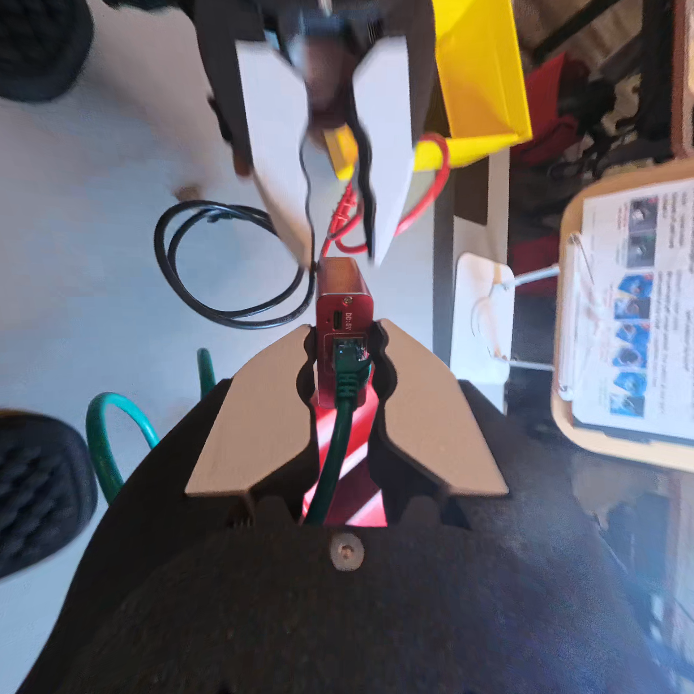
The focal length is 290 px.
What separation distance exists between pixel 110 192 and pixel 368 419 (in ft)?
1.224

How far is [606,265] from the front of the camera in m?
0.356

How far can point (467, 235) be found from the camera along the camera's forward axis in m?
0.509

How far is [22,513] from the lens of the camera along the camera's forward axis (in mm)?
228

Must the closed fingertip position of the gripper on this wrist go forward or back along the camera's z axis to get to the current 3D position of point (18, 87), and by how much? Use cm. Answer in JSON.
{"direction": "forward", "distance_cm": 8.0}

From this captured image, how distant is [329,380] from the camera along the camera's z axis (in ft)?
0.431

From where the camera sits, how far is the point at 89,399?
0.259 metres

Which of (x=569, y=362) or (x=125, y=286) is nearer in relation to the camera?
(x=125, y=286)

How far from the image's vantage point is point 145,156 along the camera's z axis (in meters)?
0.275

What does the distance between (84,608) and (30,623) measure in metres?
0.355

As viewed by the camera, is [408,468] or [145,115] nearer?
[408,468]

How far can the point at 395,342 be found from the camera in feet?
0.369

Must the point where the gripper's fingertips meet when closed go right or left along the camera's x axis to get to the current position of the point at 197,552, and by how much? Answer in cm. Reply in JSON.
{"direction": "left", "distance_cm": 2.5}

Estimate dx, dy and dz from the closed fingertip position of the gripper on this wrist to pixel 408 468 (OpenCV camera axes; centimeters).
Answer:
(1.5, 3.6, -7.7)

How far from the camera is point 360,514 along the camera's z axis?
0.314 m

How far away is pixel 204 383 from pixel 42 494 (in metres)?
0.212

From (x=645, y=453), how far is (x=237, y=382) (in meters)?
0.465

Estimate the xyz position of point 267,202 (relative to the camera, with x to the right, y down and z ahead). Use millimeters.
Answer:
(-38, -69, 139)

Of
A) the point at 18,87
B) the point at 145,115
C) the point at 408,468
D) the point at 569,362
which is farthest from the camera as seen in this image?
the point at 569,362

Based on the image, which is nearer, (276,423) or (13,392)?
(276,423)

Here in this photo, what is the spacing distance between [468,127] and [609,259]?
0.303 metres

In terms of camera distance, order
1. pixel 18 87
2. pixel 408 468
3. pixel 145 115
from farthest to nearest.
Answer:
pixel 145 115, pixel 18 87, pixel 408 468

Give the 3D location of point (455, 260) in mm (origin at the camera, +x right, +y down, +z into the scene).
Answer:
(185, -147, 495)

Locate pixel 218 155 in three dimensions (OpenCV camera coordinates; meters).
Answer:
(-0.135, -0.201, 0.307)

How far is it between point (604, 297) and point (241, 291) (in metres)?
0.434

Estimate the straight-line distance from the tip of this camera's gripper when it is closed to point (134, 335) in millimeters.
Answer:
239

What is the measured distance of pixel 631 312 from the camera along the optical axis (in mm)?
343
